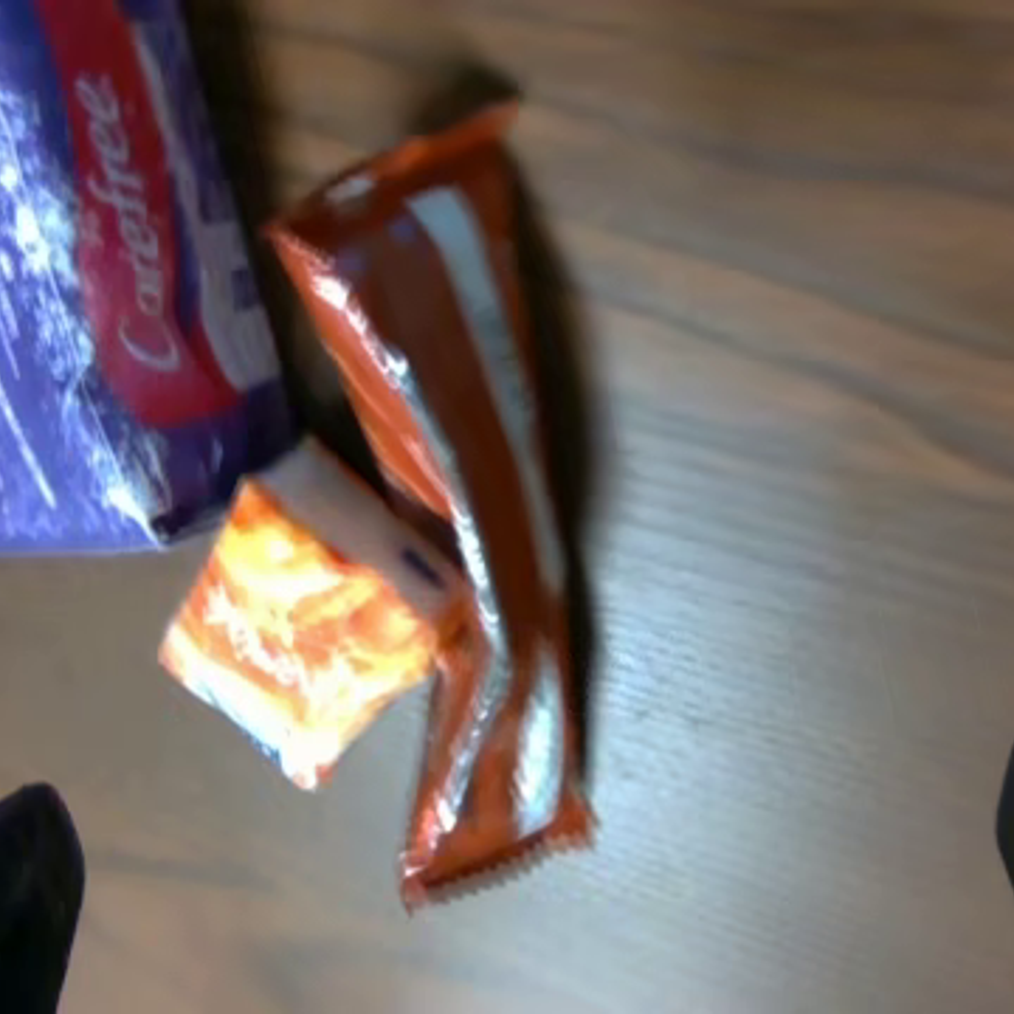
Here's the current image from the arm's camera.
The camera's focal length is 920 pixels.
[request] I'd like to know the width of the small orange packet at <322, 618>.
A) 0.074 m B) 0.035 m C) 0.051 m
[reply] C
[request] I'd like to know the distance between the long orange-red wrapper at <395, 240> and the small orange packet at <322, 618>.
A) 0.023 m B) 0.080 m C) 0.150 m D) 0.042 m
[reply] B
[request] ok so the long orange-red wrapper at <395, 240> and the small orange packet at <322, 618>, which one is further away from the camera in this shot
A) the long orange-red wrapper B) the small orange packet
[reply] B
